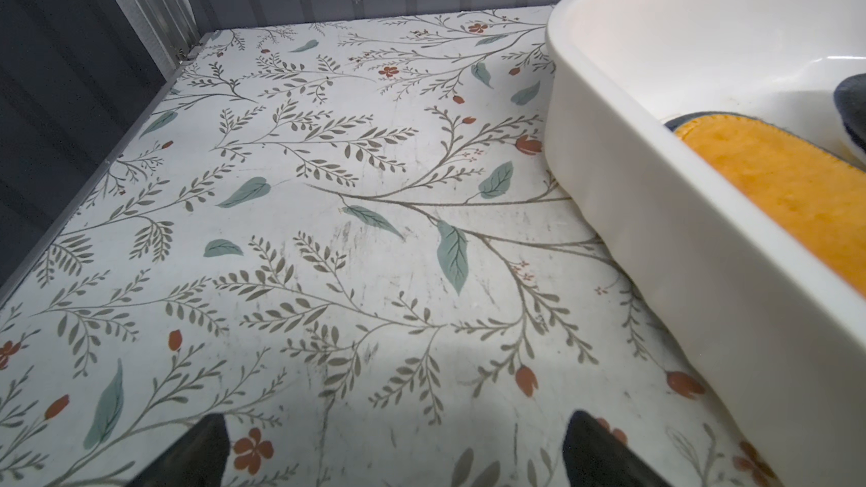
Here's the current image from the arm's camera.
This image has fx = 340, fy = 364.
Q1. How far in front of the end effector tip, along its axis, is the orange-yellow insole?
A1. 0.055 m more.

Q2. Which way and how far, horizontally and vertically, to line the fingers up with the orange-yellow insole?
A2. The move is 0.147 m to the right and 0.044 m up.

